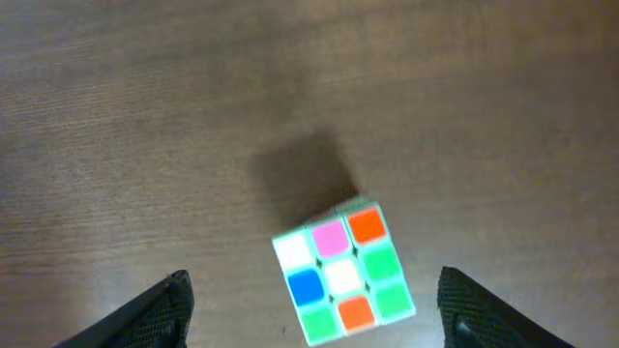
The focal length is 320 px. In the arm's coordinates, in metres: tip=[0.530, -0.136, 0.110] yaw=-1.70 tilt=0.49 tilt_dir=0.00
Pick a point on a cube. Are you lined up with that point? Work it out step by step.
Cube: pixel (336, 254)
Spot straight below the gripper: (314, 254)
Error right in the picture: about 0.010 m
Error up in the picture: about 0.000 m
Picture right, in the arm's axes = (cos(yaw), sin(yaw)) = (cos(-1.70), sin(-1.70)) = (-0.129, -0.992)
Picture up, in the arm's axes = (-sin(yaw), cos(yaw)) = (0.992, -0.129)
Move = error right * picture right + error up * picture up = 0.010 * (-0.129, -0.992) + 0.000 * (0.992, -0.129) = (-0.001, -0.010) m
Goal = tip + move = (0.530, -0.136) + (-0.001, -0.010) = (0.529, -0.146) m
Length of the move = sqrt((-0.001)^2 + (-0.010)^2) = 0.010 m
Lined up (within 0.02 m)? 0.010 < 0.02, so yes
